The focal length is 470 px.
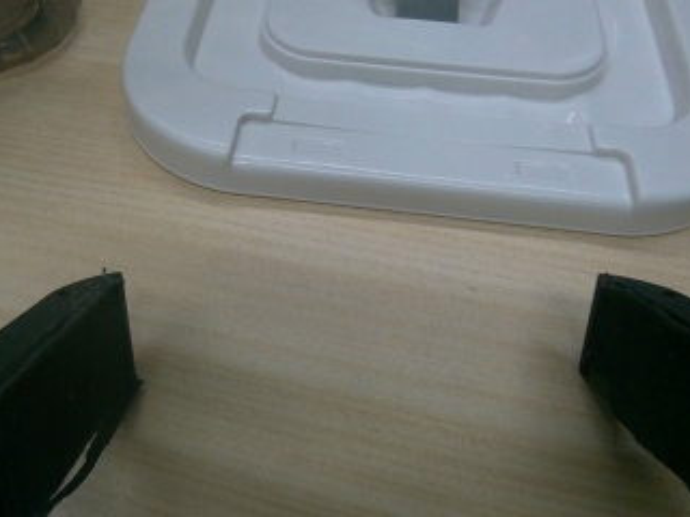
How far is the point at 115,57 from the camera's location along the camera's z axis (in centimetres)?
13.8

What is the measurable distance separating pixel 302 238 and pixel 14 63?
106 millimetres

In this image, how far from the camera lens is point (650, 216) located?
109 millimetres

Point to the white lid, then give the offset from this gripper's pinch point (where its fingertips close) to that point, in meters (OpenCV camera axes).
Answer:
(462, 119), offset (0.029, -0.042, 0.010)

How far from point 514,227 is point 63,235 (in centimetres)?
10.7

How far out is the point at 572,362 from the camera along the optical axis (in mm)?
99

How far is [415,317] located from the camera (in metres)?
0.102

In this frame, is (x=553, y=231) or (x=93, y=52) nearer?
(x=553, y=231)

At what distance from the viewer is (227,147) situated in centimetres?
10.7

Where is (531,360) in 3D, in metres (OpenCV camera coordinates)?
(0.038, 0.021, 0.098)

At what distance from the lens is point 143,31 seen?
0.412 ft

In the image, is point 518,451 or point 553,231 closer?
point 518,451

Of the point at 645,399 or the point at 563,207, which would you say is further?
the point at 563,207

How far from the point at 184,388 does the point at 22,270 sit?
0.049 m

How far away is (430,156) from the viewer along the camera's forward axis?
11.1 cm

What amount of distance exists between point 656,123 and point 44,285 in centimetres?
15.4

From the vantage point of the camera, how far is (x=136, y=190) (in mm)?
114

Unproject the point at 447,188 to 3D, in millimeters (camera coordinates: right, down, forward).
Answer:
(23, -16, 108)
